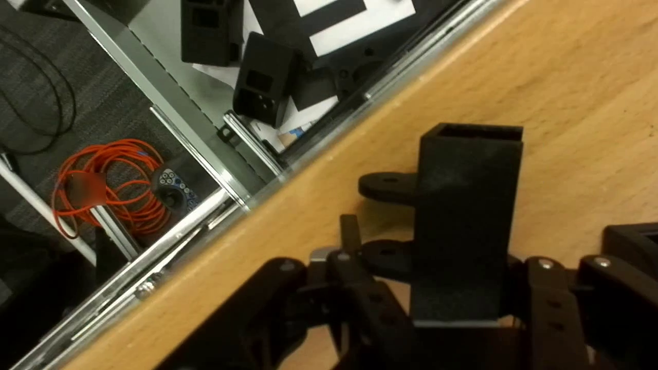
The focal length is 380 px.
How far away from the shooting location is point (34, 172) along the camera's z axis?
1225mm

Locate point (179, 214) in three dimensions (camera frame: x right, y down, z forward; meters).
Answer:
(-0.448, 0.080, 1.117)

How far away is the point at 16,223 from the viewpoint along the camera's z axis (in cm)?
126.7

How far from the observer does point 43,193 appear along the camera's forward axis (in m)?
1.240

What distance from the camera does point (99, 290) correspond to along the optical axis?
0.509 m

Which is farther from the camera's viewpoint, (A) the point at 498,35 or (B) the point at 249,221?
(B) the point at 249,221

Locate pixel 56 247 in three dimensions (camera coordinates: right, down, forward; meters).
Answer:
(-0.925, 0.206, 1.272)

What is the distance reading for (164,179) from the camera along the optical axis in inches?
43.09

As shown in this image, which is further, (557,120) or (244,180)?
(244,180)

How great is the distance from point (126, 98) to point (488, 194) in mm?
1254

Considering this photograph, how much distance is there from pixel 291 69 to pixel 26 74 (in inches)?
47.40

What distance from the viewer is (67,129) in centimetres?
118.2

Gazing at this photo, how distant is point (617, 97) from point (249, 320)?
16.8cm

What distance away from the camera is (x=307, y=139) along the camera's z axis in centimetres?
36.6

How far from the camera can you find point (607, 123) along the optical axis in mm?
160

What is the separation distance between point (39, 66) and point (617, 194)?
1.437 m

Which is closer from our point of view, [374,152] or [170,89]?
[374,152]

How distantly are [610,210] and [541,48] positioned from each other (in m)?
0.080

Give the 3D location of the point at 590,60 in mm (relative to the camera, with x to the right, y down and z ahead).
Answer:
(106, -52, 154)

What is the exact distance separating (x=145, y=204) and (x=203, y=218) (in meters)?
0.855

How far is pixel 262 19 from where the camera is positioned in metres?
0.380

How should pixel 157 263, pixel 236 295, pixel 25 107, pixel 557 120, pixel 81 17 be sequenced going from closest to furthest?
pixel 236 295 < pixel 557 120 < pixel 81 17 < pixel 157 263 < pixel 25 107

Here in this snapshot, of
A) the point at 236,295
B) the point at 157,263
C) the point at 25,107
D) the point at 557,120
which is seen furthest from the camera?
the point at 25,107
